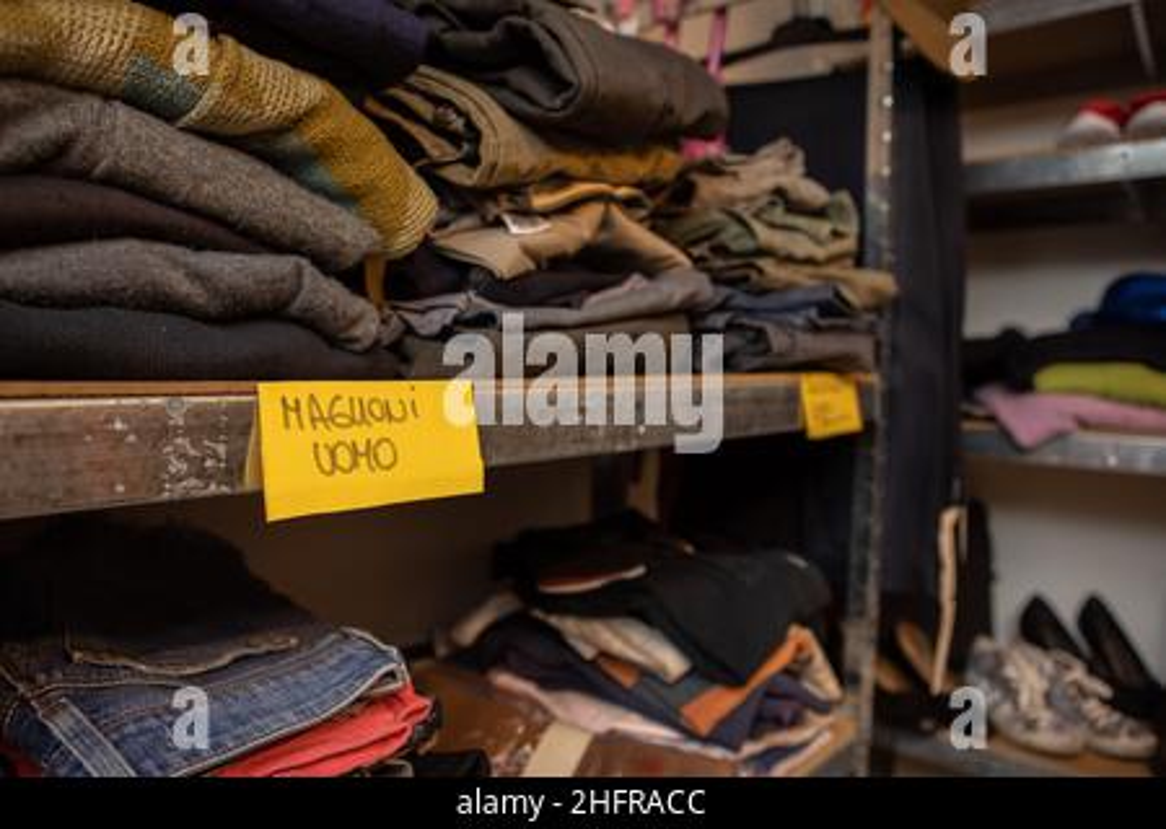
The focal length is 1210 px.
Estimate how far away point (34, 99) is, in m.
0.780
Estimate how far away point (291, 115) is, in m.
0.876
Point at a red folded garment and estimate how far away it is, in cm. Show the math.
Pixel: (340, 742)
Opposite edges: (216, 775), (431, 708)
Size in the image = √((431 − 216)² + (775 − 708)²) = 225 px
Physical size ≈ 17.4 cm
Distance = focal length × physical size ÷ size in the image = 1210 × 17.4 ÷ 225 = 93.6 cm
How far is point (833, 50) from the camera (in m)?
1.464
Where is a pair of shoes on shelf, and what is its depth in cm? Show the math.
Pixel: (1053, 703)
Opposite edges: (970, 659), (1151, 755)
Size in the image = √((1151 − 970)² + (755 − 659)²) = 205 px
Physical size ≈ 26.9 cm
Distance = focal length × physical size ÷ size in the image = 1210 × 26.9 ÷ 205 = 158.8 cm
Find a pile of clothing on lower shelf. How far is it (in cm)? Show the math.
Pixel: (662, 643)
Opposite edges: (485, 602), (838, 685)
Size in the image = √((838 − 485)² + (685 − 602)²) = 363 px
Physical size ≈ 38.7 cm
Distance = focal length × physical size ÷ size in the image = 1210 × 38.7 ÷ 363 = 129.0 cm
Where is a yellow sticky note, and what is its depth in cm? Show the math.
Pixel: (366, 444)
Opposite edges: (260, 452), (478, 439)
Size in the image = √((478 − 260)² + (452 − 439)²) = 218 px
Physical size ≈ 15.5 cm
Distance = focal length × physical size ÷ size in the image = 1210 × 15.5 ÷ 218 = 86.0 cm
